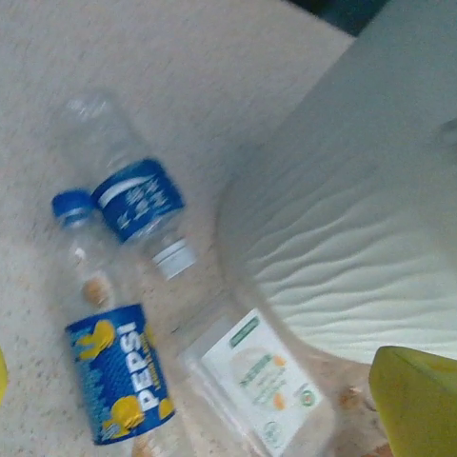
Is the white label near (250, 362)'s pixel column index in the image lower than the blue label near (128, 402)'s?
[A] no
[B] yes
-> A
Nudging the blue cap near (72, 205) sideways with fingers on its left side in the camera's view: toward the gripper or away from the gripper?
[A] away from the gripper
[B] toward the gripper
-> B
To push the white label near (250, 362) away from the gripper, which side of it should your hand go on, right or left, as seen from the camera?
[A] left
[B] right
-> A
If the blue cap near (72, 205) were moved to the opposite side of the gripper, would it then be to the left of the gripper from the camera's view?
[A] no
[B] yes
-> A
